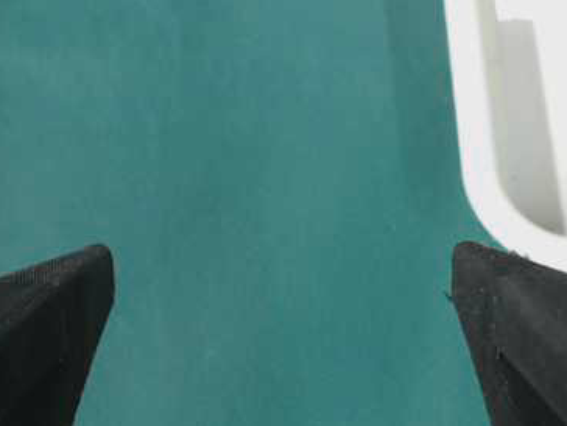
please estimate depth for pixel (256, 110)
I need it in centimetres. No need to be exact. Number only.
34
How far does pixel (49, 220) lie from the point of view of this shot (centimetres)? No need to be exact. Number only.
32
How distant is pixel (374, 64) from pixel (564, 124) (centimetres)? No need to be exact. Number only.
7
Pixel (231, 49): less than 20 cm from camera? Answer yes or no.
No
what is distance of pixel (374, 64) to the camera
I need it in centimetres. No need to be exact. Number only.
35
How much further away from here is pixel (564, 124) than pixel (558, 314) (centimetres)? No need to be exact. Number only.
23
